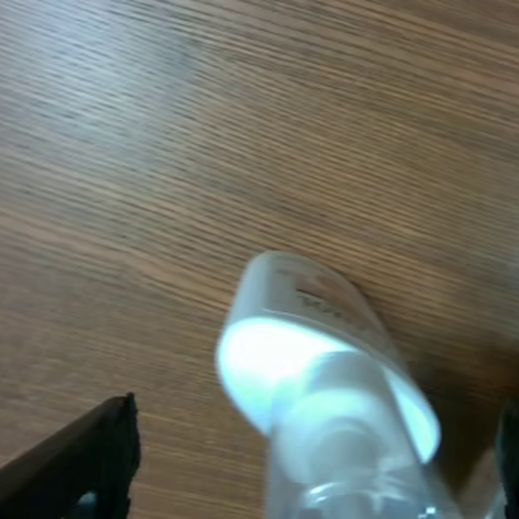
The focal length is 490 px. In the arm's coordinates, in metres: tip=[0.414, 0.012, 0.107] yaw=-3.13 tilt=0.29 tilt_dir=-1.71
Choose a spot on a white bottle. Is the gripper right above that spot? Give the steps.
White bottle: pixel (287, 316)
Spot straight below the gripper: (314, 384)
Gap right in the image ≈ -0.006 m
Gap up in the image ≈ 0.013 m
Image right, in the arm's axes = (cos(yaw), sin(yaw)) = (cos(-3.13), sin(-3.13)) = (-1.000, -0.012)
Image up, in the arm's axes = (-sin(yaw), cos(yaw)) = (0.012, -1.000)
Move = gap right * image right + gap up * image up = -0.006 * (-1.000, -0.012) + 0.013 * (0.012, -1.000) = (0.006, -0.013) m
New position = tip + move = (0.414, 0.012) + (0.006, -0.013) = (0.420, -0.001) m
Distance to move = sqrt(0.006^2 + (-0.013)^2) = 0.014 m
Lined up (within 0.02 m)? 0.014 < 0.02, so yes
